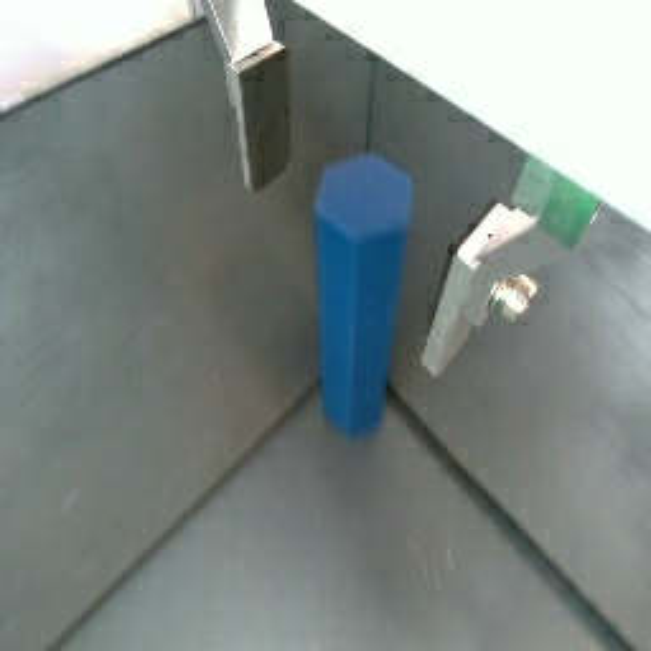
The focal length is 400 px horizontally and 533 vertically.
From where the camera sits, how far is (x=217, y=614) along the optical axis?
0.25m

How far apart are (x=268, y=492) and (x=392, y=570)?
92 mm

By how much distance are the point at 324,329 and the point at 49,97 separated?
189 mm

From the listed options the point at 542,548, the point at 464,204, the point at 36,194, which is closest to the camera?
the point at 36,194

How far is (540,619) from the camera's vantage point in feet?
0.78

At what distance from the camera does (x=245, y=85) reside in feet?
0.44

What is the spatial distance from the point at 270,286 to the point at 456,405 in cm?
14.7

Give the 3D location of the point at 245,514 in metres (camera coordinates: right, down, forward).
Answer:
(-0.050, 0.097, 0.274)

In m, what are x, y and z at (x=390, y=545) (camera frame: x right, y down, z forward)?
(0.048, 0.108, 0.262)

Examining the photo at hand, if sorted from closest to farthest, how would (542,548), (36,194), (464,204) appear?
(36,194) → (542,548) → (464,204)

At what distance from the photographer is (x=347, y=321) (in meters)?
0.22

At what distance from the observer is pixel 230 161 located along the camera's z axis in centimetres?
27.7

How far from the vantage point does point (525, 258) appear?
0.09 m

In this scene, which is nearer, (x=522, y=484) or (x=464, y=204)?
(x=522, y=484)

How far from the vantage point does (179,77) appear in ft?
0.85

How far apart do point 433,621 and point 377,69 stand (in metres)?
0.31

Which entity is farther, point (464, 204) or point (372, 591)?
point (464, 204)

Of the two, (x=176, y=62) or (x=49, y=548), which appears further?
(x=176, y=62)

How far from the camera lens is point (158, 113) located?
0.26 m

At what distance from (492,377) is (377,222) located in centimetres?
13.6

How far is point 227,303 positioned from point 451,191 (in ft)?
0.56

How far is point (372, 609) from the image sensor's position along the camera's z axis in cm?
24.5

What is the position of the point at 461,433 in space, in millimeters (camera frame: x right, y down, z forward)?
(100, 55, 276)
